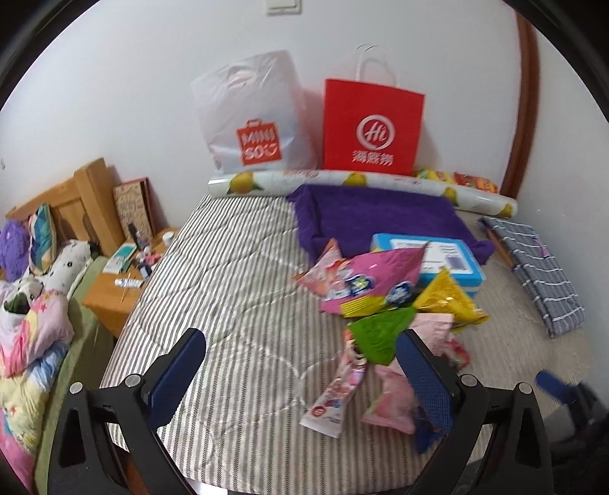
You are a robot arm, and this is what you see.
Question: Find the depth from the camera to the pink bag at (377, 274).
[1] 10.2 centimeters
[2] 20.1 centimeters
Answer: 2

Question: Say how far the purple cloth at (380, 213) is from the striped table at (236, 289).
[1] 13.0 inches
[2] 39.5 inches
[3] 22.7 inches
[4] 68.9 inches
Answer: 1

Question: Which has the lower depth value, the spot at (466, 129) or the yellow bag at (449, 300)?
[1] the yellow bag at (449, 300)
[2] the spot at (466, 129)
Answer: 1

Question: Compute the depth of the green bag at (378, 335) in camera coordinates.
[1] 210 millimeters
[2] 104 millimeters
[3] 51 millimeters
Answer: 1

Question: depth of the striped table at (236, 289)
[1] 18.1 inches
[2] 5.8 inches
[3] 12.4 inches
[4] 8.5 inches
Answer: 3

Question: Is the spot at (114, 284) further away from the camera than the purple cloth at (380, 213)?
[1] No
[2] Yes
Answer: 2

